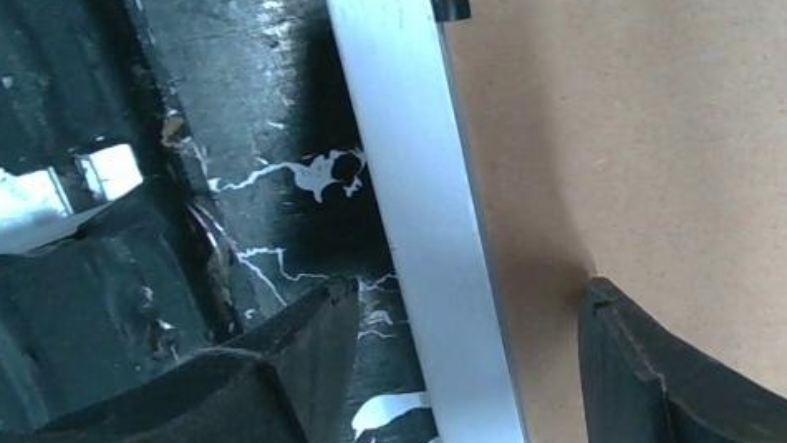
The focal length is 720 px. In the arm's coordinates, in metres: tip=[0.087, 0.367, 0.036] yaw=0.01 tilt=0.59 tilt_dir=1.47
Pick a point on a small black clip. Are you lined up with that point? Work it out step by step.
Small black clip: pixel (453, 5)
Spot straight below the gripper: (462, 293)
Offset right in the picture ≈ 0.000 m
Offset up in the picture ≈ 0.057 m
Picture right, in the arm's axes = (cos(yaw), sin(yaw)) = (cos(0.01), sin(0.01)) = (1.000, 0.010)
Picture up, in the arm's axes = (-sin(yaw), cos(yaw)) = (-0.010, 1.000)
Move = offset right · picture right + offset up · picture up = 0.000 · (1.000, 0.010) + 0.057 · (-0.010, 1.000) = (-0.001, 0.057) m
New position = tip + move = (0.087, 0.367) + (-0.001, 0.057) = (0.086, 0.424) m
Distance to move = √((-0.001)² + 0.057²) = 0.057 m
Lined up (within 0.02 m)? 0.057 ≥ 0.02, so no
